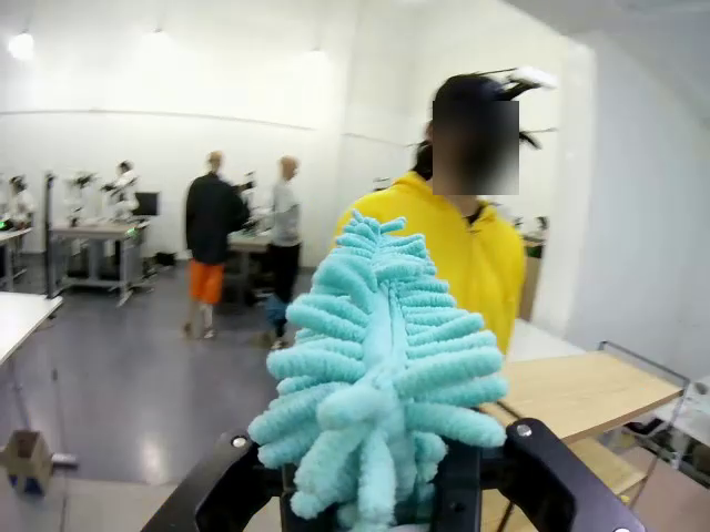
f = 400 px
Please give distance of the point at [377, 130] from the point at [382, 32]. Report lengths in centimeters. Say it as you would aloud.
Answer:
One hundred seventy-six centimetres.
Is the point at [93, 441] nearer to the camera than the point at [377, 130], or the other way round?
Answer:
The point at [93, 441].
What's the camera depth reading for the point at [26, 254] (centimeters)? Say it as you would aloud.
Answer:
Five hundred nine centimetres.
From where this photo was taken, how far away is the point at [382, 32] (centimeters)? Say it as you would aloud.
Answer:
Six hundred centimetres.
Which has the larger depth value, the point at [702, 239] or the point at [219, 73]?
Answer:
The point at [219, 73].
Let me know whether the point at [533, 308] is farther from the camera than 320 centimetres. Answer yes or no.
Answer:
No.
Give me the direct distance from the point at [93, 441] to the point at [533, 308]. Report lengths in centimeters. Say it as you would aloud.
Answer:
Two hundred sixty-seven centimetres.
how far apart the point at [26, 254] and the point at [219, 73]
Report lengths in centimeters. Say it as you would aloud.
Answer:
Four hundred thirty-nine centimetres.
